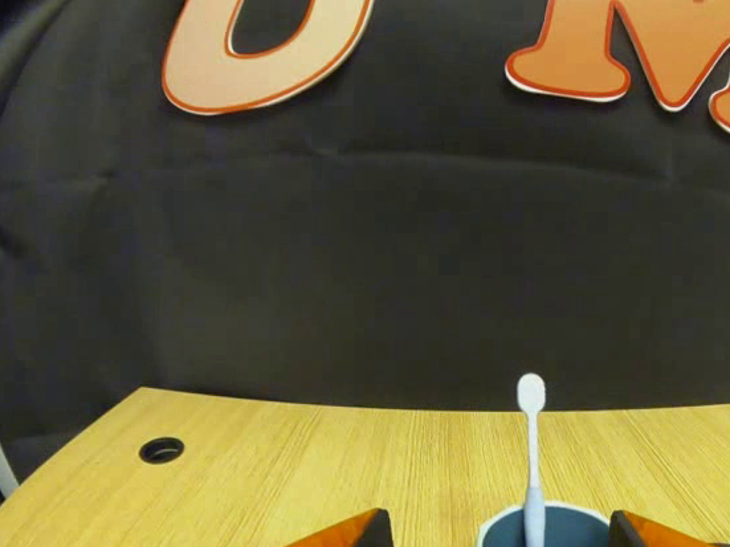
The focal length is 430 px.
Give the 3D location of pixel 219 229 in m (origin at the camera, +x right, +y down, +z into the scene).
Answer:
(-0.182, -0.064, 0.500)

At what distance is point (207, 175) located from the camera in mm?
487

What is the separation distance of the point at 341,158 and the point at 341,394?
321mm

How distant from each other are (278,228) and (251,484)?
310 millimetres

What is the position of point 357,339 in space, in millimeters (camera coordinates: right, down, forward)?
(-11, 87, 497)

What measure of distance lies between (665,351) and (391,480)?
1.238 feet

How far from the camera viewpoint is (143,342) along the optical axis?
1.859 ft

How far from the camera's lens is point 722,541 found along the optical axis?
19.0 cm

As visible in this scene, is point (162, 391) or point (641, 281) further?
point (162, 391)

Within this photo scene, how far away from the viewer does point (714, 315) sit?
39.2 centimetres

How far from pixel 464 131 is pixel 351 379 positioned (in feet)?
1.152

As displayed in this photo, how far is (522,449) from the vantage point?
0.401 meters

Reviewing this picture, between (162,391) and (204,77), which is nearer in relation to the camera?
(204,77)

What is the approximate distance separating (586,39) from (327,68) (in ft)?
0.904

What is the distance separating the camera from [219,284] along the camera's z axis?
20.36 inches

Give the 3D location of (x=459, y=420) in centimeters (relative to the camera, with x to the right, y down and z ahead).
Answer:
(10.9, 20.4, 48.0)

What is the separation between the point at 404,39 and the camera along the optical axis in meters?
0.397

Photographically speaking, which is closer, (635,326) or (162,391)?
(635,326)

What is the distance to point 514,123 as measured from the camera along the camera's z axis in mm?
396

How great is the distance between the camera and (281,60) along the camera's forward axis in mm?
431

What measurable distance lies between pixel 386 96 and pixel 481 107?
10.1cm
